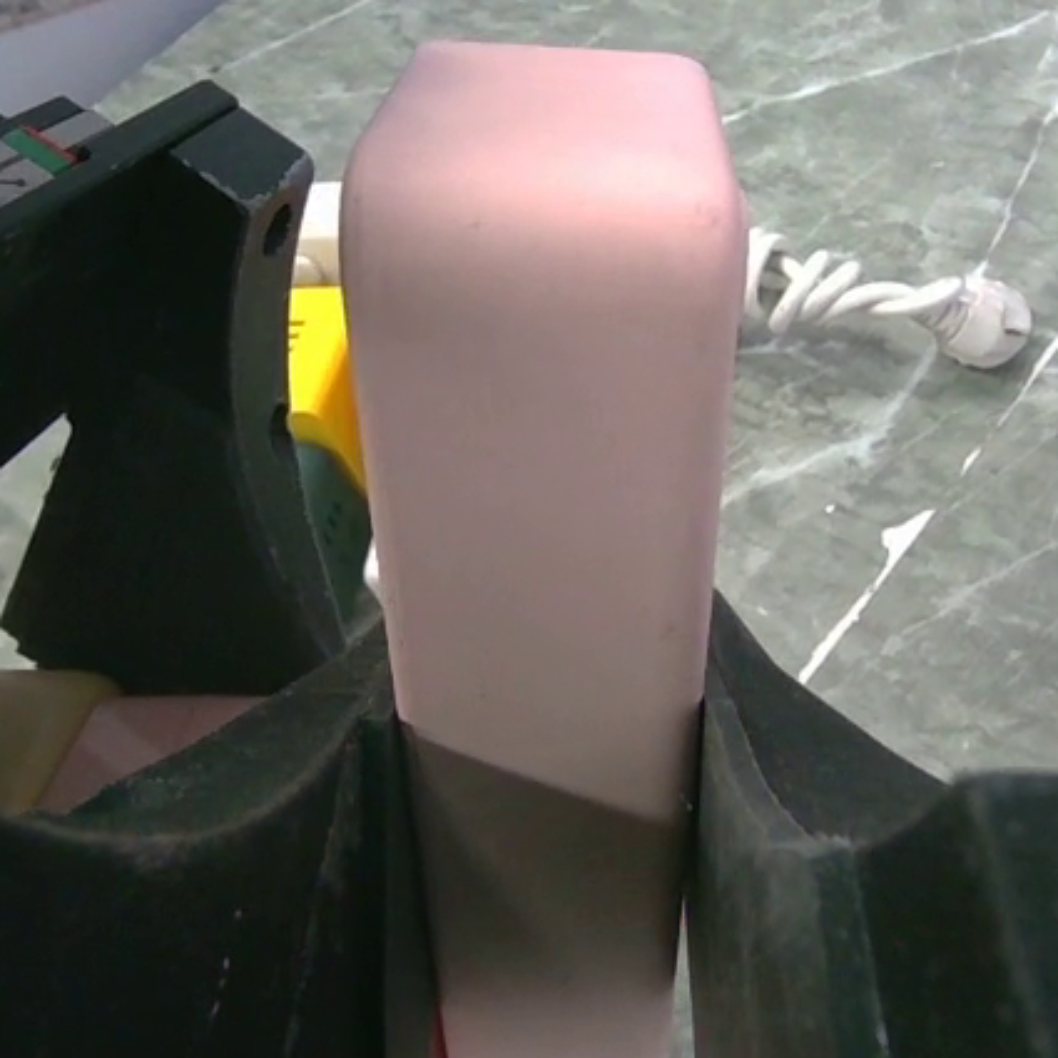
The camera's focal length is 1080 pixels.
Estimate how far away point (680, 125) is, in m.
0.079
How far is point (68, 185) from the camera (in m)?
0.114
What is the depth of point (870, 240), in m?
0.435
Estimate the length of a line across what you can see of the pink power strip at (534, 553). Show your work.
Actual size ≈ 2.6 cm
Endpoints: (379, 553), (713, 553)
Size in pixels = 713 - 379 = 334 px
